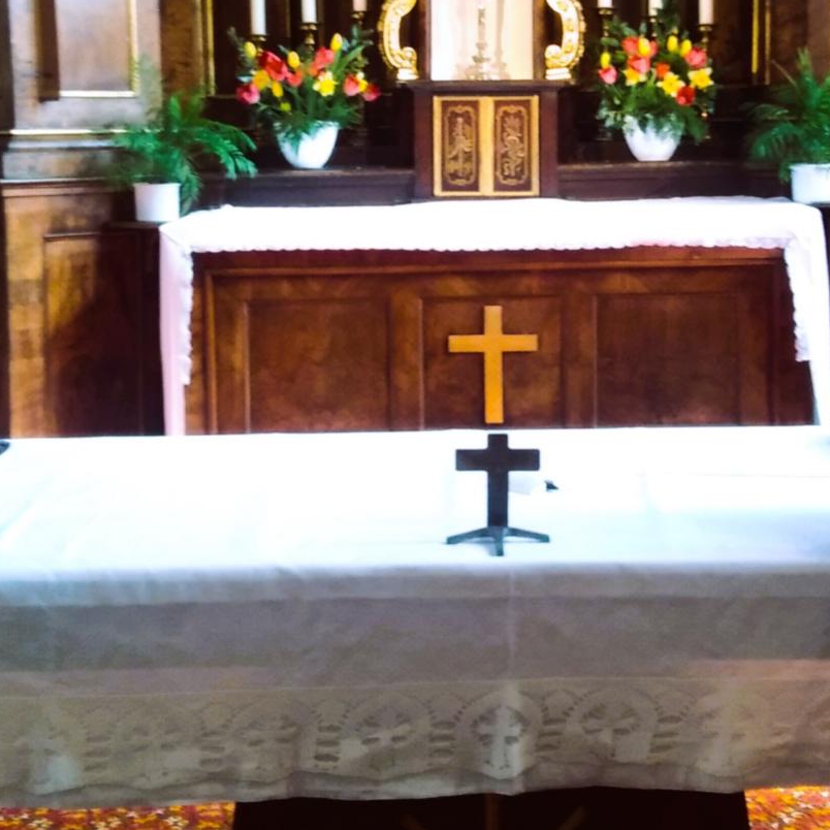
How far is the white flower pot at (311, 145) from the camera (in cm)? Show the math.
Edges: (275, 137), (338, 137)
Real span ≈ 26.9 cm
Span in the image = 338 - 275 = 63 px
Focal length ≈ 1480 px
Distance from the camera = focal length · real span / span in the image = 1480 · 26.9 / 63 = 631.9 cm
